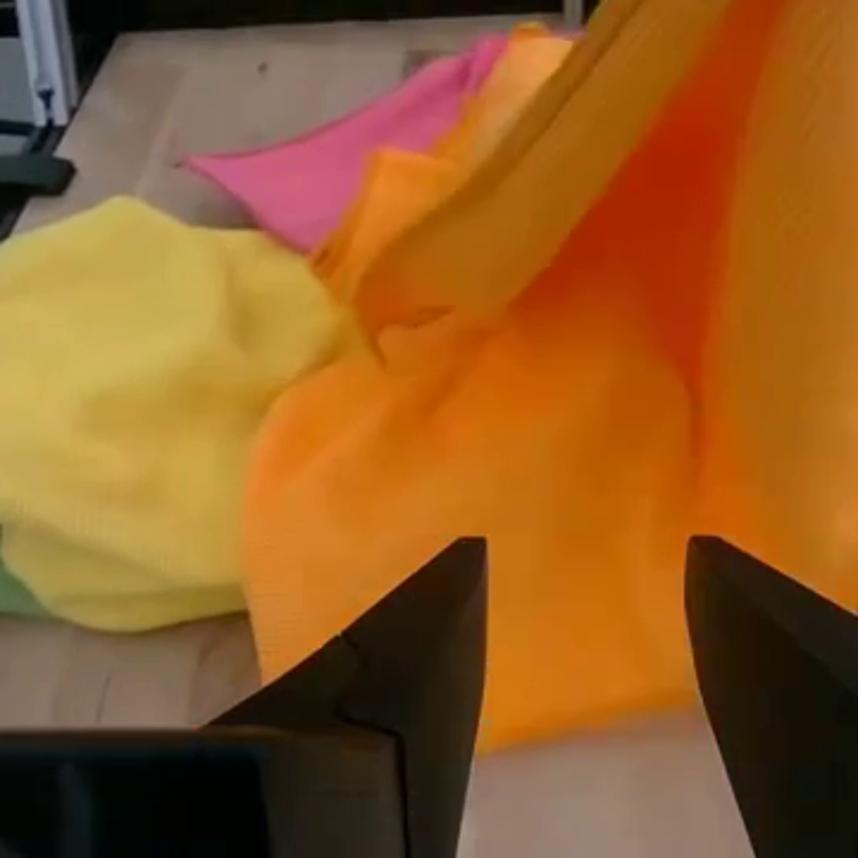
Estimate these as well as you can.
Viewed in portrait after a clockwise quarter-turn, does the cloth at (141,322) lie toward the bottom or top?
A: bottom
B: top
B

Is the cloth at (141,322) neither right of the centre nor in the exact middle of the photo?
A: yes
B: no
A

